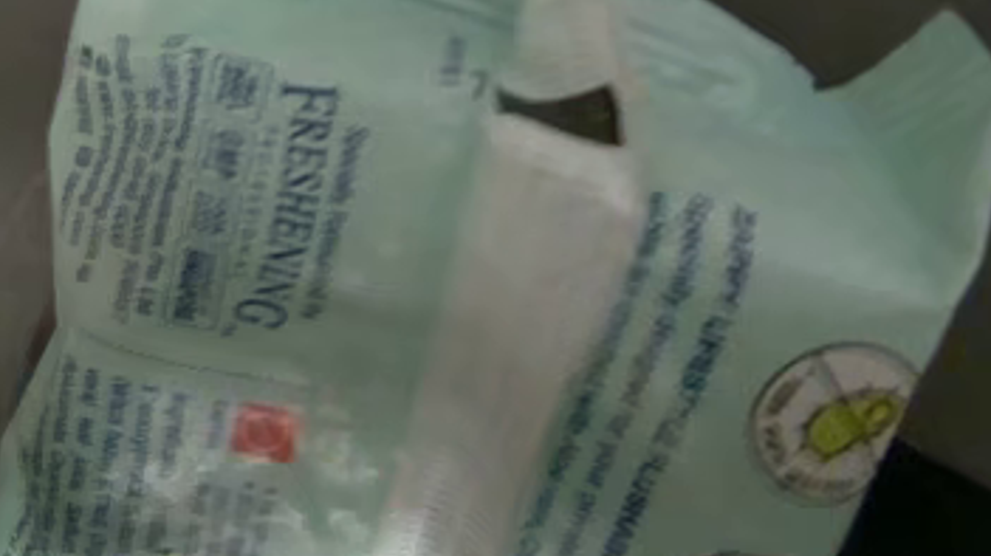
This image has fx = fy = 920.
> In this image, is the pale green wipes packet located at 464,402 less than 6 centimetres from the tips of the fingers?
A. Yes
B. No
A
